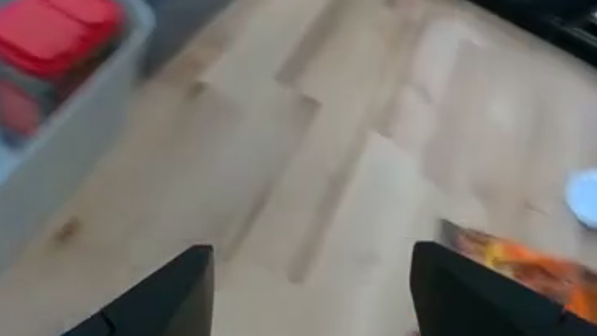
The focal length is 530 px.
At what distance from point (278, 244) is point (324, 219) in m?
0.040

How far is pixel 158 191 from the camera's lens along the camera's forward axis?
0.319m

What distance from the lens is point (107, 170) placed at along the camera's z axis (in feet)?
1.038

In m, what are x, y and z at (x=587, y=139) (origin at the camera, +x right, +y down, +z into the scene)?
(0.270, -0.027, 0.514)

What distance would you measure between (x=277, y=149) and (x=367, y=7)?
23.0 cm

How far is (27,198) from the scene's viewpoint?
239mm

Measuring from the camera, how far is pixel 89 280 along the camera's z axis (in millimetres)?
271

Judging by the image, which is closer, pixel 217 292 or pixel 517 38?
pixel 217 292

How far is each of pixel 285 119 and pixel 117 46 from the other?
0.478 ft

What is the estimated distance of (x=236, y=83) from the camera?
40.0 cm

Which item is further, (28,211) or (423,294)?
(28,211)

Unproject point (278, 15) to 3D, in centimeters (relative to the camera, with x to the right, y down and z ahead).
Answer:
(-1.8, -13.5, 47.3)

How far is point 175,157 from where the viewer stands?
1.113 ft

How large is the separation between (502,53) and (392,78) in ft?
0.532

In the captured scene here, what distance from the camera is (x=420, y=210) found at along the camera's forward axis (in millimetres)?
383

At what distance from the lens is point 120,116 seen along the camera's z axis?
31.8cm

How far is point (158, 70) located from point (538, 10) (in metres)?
0.433

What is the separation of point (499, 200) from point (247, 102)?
0.206 meters

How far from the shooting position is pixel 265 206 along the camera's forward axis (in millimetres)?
339

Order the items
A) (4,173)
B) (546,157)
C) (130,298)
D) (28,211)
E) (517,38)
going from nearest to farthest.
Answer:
1. (130,298)
2. (4,173)
3. (28,211)
4. (546,157)
5. (517,38)

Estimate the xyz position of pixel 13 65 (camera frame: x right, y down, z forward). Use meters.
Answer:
(-0.134, -0.048, 0.241)

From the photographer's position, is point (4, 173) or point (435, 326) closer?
point (435, 326)

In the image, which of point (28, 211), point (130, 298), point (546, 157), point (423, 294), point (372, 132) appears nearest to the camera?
point (130, 298)
